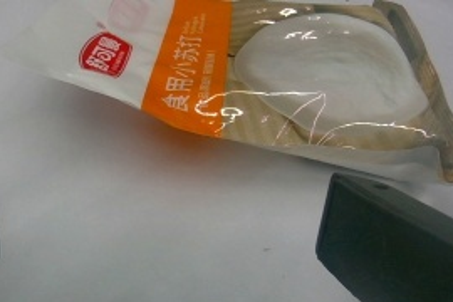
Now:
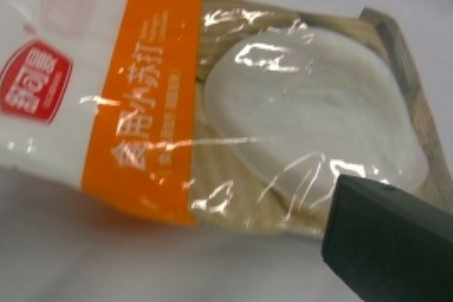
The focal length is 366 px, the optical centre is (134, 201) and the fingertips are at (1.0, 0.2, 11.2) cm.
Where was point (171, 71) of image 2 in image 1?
[208, 52]
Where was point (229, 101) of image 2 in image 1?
[254, 66]
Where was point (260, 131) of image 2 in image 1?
[280, 82]
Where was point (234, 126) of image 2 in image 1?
[258, 80]
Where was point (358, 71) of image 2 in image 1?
[364, 39]
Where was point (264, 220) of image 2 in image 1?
[284, 143]
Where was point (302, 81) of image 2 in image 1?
[315, 49]
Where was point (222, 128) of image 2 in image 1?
[248, 82]
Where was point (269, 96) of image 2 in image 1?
[287, 60]
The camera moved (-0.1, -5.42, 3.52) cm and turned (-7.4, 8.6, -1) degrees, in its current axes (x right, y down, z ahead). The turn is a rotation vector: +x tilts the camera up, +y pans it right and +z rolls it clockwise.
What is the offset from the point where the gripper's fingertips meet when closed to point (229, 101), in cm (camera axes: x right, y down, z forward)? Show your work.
Match in image 1: (254, 66)
Lens distortion: small
With the camera's turn undone = (254, 66) rotated by (7.4, -8.6, 1) degrees = (203, 17)
Parallax in y = 17 − 101 = -84 px
Pixels from centre = 17 − 201 = -184 px
Depth = (focal length × move down − pixels from centre × move ahead) ÷ parallax = (366 × (-5.42) − (-184) × 3.52) ÷ (-84) = (-1983.72 − (-647.68)) ÷ (-84) = -1336.04 ÷ (-84) = 15.9 cm
Right of the camera = (x − centre x) × depth ÷ focal length = (229 − 134) × 15.9 ÷ 366 = 4.1 cm
Down from the camera = (y − centre y) × depth ÷ focal length = (101 − 201) × 15.9 ÷ 366 = -4.3 cm
Offset = (right, down, depth) − fingertips = (4.1, -4.3, 15.9) − (1.0, 0.2, 11.2) = (3.1, -4.5, 4.7) cm
Is that point where the fingertips would close? no
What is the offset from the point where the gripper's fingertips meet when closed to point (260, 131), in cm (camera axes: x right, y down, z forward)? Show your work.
Match in image 1: (280, 82)
Lens distortion: small
With the camera's turn undone = (280, 82) rotated by (7.4, -8.6, 1) degrees = (227, 37)
Parallax in y = 37 − 131 = -94 px
Pixels from centre = 37 − 201 = -164 px
Depth = (focal length × move down − pixels from centre × move ahead) ÷ parallax = (366 × (-5.42) − (-164) × 3.52) ÷ (-94) = (-1983.72 − (-577.28)) ÷ (-94) = -1406.44 ÷ (-94) = 15.0 cm
Right of the camera = (x − centre x) × depth ÷ focal length = (260 − 134) × 15.0 ÷ 366 = 5.2 cm
Down from the camera = (y − centre y) × depth ÷ focal length = (131 − 201) × 15.0 ÷ 366 = -2.9 cm
Offset = (right, down, depth) − fingertips = (5.2, -2.9, 15.0) − (1.0, 0.2, 11.2) = (4.2, -3.1, 3.8) cm
Is that point where the fingertips would close? no
